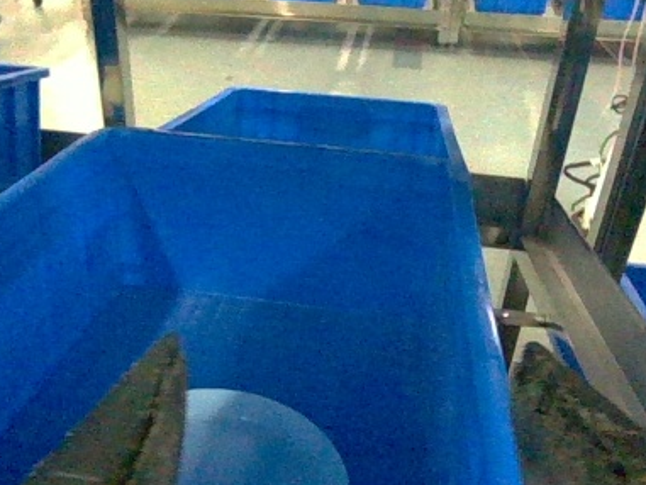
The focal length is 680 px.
From the viewpoint of this photo, the tray located at x=256, y=482 is 46.8 cm away.
Of the point at x=119, y=175 and the point at x=551, y=155, nearest the camera position is the point at x=119, y=175.
From where the picture was taken, the point at x=411, y=133 is about 103.0 cm away.
Depth-wise, of the point at x=429, y=192 and the point at x=341, y=117, the nearer is the point at x=429, y=192.
The Euclidean distance from the tray located at x=256, y=482 to the point at x=119, y=175 measures 31.3 cm.
The point at x=551, y=155 and the point at x=341, y=117 are 30.9 cm apart.
